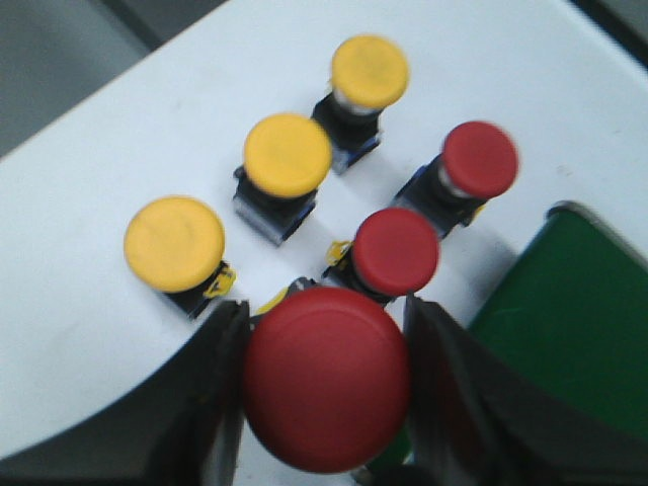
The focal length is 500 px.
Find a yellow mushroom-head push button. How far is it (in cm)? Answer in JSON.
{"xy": [287, 152], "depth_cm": 21.4}
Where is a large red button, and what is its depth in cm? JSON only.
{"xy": [480, 156], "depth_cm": 23.2}
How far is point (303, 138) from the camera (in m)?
0.218
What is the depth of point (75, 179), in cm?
27.1
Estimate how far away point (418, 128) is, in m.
0.322
